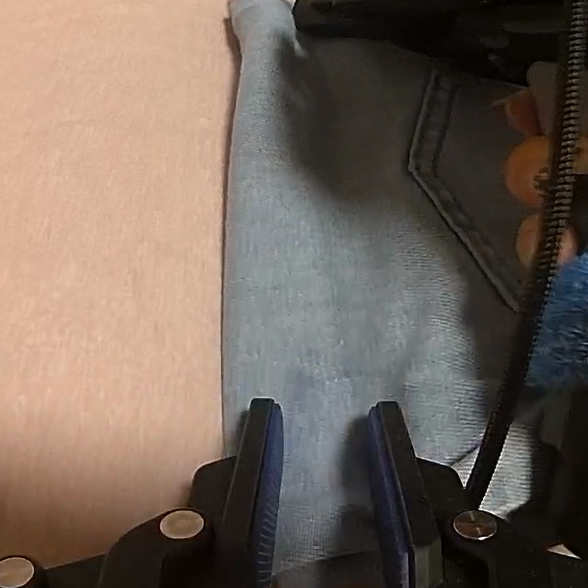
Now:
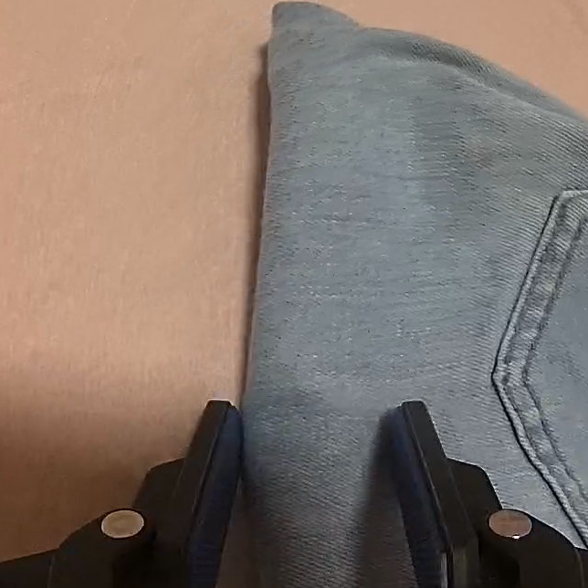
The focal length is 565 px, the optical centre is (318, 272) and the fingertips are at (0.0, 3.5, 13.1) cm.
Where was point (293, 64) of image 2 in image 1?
[254, 35]
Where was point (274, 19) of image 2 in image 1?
out of view
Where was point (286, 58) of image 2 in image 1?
[247, 30]
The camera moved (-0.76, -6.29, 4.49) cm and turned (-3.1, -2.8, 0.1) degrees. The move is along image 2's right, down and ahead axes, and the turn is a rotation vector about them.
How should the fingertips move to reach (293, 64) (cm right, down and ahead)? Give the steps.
Match in image 1: (254, 35)
Lens distortion: too large to triangulate
Depth ≈ 14.5 cm
Right of the camera ≈ -0.7 cm
Down from the camera ≈ -5.6 cm
Offset = (right, down, depth) − fingertips = (-0.7, -5.6, 14.5) − (0.0, 3.5, 13.1) = (-0.7, -9.1, 1.4) cm
Between the fingers? no
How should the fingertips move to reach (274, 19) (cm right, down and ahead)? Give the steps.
Match in image 1: out of view, so can't triangulate
Depth ≈ 16.1 cm
Right of the camera ≈ -1.4 cm
Down from the camera ≈ -7.8 cm
Offset = (right, down, depth) − fingertips = (-1.4, -7.8, 16.1) − (0.0, 3.5, 13.1) = (-1.4, -11.3, 3.0) cm
Between the fingers? no
